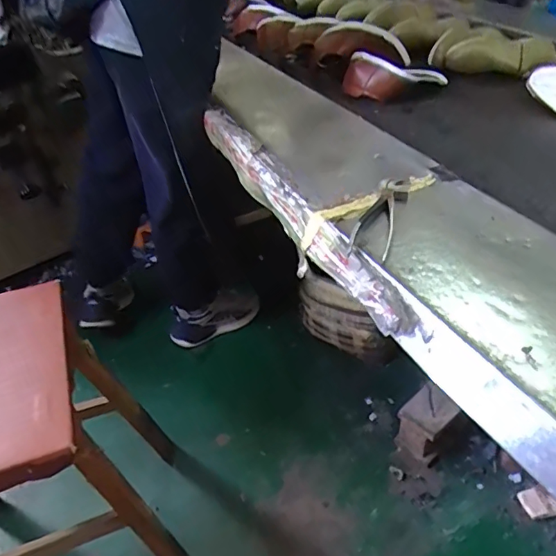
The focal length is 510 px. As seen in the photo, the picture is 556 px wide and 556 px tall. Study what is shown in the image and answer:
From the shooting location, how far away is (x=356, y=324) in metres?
1.34

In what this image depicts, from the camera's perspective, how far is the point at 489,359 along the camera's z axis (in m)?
0.49

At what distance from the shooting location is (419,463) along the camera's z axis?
3.795ft

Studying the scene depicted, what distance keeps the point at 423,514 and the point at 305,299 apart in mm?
588

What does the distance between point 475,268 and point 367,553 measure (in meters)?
0.73

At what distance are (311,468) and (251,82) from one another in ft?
3.06

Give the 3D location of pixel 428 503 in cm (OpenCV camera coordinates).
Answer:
(31.9, 47.9, 109.1)

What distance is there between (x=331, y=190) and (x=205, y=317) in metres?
0.75

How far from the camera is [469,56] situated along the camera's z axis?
1189 mm

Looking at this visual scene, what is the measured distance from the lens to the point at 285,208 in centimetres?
76.5

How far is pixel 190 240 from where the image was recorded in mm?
1529

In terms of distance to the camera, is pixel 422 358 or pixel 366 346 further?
pixel 366 346

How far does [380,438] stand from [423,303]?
0.76 meters

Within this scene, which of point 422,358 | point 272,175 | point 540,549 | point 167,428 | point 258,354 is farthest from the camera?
point 258,354

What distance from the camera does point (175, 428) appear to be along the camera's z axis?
1311mm

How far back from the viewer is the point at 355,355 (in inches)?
53.88

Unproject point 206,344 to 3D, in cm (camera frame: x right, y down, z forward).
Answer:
(-20.5, 18.9, 146.9)

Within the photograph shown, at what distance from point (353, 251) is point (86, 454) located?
489 millimetres

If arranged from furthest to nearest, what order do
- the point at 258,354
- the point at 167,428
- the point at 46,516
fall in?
the point at 258,354 → the point at 167,428 → the point at 46,516

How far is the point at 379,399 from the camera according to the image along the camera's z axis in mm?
1303

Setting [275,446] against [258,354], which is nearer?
[275,446]

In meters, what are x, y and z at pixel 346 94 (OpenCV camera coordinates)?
(0.144, -0.384, 1.075)

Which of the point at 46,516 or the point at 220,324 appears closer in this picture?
the point at 46,516
